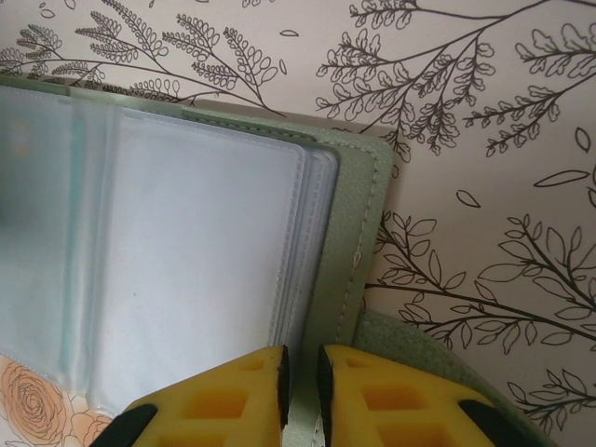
Give me the depth of the point at 506,263.

It's 79 mm away.

Checking: how far is the point at 447,86 from my camera right now?

Roughly 79 mm.

How far back from the lens is the point at 326,182?

Depth: 86 mm.

Depth reading at the point at 575,377?

Estimated at 78 mm.

